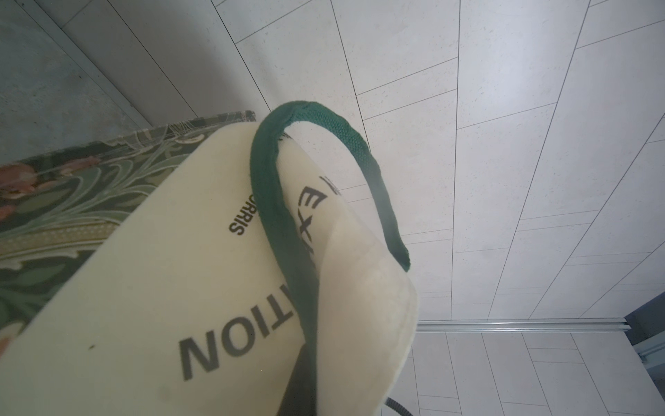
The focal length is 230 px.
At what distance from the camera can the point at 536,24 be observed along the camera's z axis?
0.834 ft

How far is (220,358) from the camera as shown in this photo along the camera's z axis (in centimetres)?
9.3

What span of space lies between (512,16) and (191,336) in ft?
1.282

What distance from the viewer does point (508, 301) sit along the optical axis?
2.341ft

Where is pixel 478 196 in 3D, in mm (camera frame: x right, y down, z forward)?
(289, -36, 433)

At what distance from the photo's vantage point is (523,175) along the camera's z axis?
1.278 feet

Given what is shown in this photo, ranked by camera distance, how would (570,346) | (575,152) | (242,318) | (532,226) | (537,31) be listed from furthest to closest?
(570,346), (532,226), (575,152), (537,31), (242,318)

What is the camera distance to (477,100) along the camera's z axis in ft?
1.034

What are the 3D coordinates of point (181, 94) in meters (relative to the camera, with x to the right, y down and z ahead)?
(-0.216, -0.175, 0.352)

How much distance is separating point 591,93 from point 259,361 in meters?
0.461

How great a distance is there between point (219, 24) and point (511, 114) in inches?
15.74

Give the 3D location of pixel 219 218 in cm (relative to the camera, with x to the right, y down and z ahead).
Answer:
(-5.4, 0.1, 12.0)

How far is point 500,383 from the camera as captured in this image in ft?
2.419

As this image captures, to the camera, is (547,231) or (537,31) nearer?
(537,31)

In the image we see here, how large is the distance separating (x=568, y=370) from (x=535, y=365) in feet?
0.250

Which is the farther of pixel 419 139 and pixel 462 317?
pixel 462 317

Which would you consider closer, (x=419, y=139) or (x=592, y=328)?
(x=419, y=139)

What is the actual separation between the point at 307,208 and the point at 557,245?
651 mm

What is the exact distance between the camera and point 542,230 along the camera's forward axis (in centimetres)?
47.5

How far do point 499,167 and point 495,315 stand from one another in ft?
2.098

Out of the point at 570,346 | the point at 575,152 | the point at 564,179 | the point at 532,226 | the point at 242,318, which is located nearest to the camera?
the point at 242,318

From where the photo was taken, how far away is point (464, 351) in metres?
0.812

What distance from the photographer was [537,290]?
0.646m
